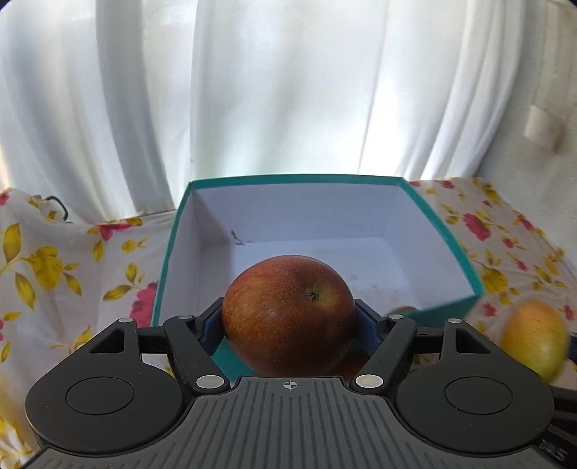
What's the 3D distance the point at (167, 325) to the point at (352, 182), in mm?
I'd say 309 millimetres.
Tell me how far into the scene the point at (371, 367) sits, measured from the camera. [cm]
About 6.7 centimetres.
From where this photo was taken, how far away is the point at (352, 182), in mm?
348 millimetres from the camera.
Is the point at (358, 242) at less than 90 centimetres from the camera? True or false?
True.
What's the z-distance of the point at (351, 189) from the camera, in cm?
Around 35.4 centimetres.
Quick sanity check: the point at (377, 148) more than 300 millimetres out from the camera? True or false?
True.
